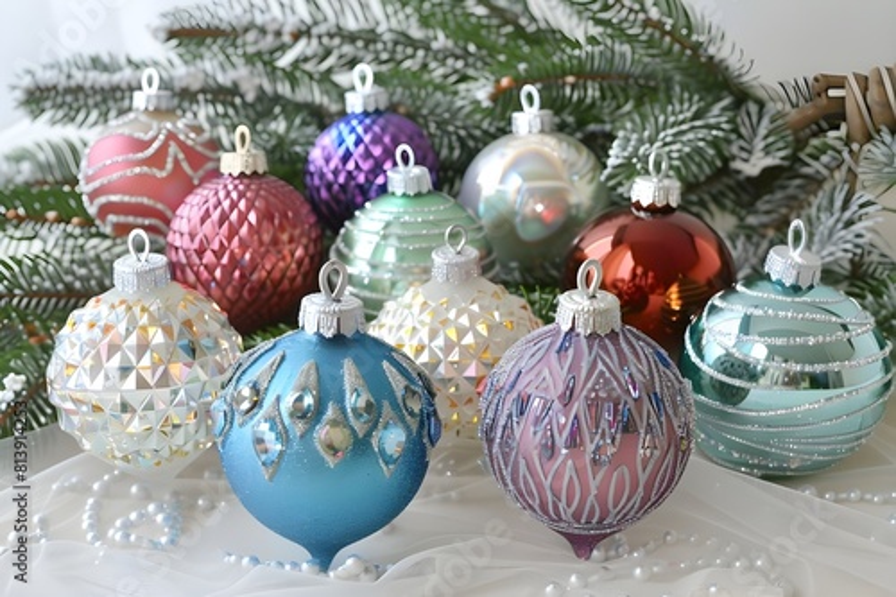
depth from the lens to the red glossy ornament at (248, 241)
About 0.828 meters.
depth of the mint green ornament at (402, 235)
About 0.823 meters.
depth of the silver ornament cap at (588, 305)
About 0.694 meters.
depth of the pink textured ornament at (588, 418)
About 0.680 meters.
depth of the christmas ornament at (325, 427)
About 0.674 meters.
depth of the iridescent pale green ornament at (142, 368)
About 0.729 meters.
